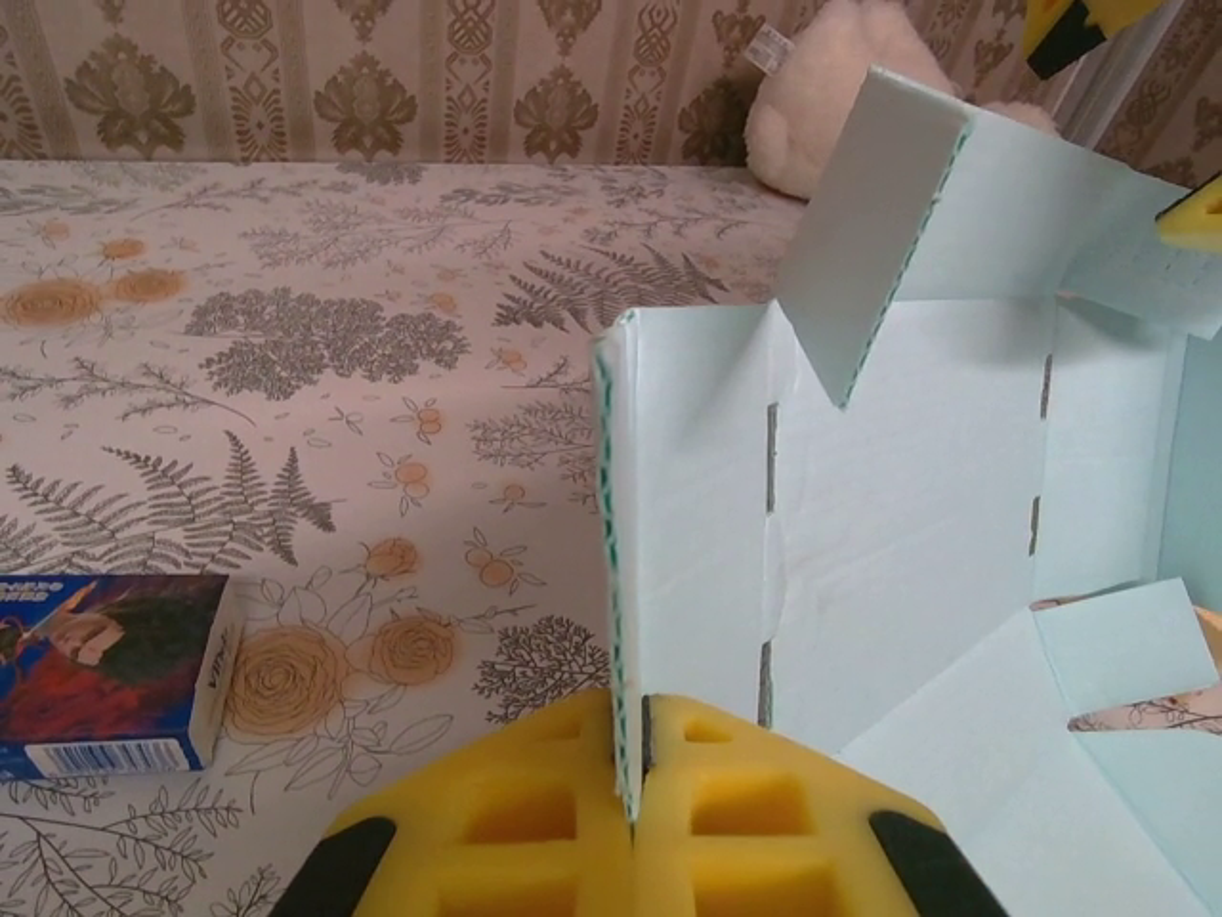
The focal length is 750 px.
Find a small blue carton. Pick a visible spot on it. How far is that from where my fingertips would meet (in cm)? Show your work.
Where the fingertips would meet: pixel (631, 731), depth ≈ 9.4 cm
Small blue carton: pixel (105, 671), depth ≈ 19.6 cm
Forward = object depth - fingertip depth = 19.6 - 9.4 = 10.2 cm
Right of the fingertips ≈ -13.8 cm
Down from the fingertips ≈ 2.2 cm
Total distance = sqrt(forward^2 + right^2 + down^2) = sqrt(10.2^2 + (-13.8)^2 + 2.2^2) = 17.3 cm
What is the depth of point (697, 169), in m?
0.60
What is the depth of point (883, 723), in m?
0.18
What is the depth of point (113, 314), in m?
0.34
